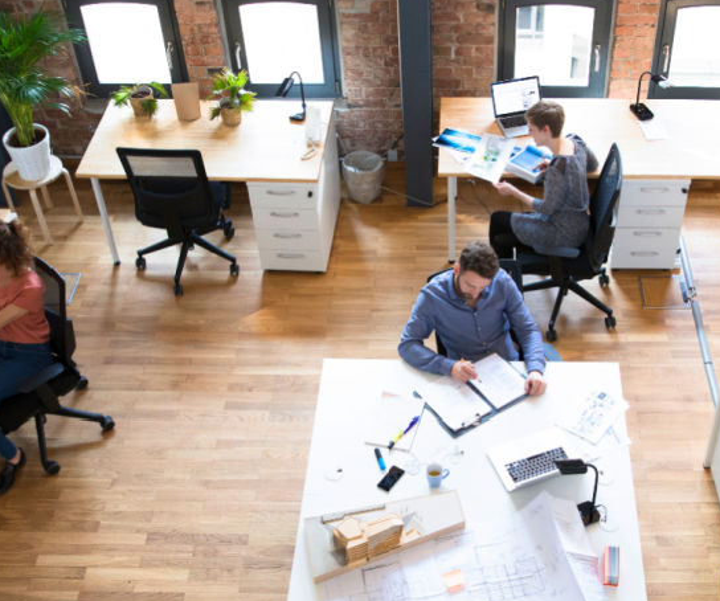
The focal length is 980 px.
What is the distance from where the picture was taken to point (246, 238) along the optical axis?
6.98 meters

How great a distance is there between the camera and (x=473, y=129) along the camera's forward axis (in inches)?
253

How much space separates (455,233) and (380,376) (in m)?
2.43

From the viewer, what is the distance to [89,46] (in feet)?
23.9

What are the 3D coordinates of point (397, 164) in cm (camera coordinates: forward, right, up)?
(750, 29, 104)

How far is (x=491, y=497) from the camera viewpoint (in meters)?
4.05

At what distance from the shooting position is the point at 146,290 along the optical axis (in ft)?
21.5

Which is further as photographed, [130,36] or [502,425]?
[130,36]

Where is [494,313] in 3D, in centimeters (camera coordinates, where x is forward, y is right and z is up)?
(465, 64, -6)

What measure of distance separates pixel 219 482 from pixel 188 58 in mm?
3398

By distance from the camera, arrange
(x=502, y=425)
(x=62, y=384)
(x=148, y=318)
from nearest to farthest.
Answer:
(x=502, y=425) → (x=62, y=384) → (x=148, y=318)

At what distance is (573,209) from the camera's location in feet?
18.5

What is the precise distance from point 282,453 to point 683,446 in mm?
2182

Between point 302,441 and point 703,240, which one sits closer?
point 302,441

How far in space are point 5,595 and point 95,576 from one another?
0.43 m

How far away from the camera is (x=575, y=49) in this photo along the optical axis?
6.96m

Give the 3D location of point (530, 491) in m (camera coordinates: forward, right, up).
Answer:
(4.06, 0.71, -0.80)

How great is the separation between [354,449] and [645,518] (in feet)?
5.46

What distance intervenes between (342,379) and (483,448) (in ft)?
2.51

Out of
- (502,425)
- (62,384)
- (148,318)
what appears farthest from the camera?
(148,318)

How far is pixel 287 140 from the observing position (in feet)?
21.3

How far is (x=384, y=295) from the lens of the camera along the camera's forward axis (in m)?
6.38

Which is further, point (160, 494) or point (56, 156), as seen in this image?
point (56, 156)
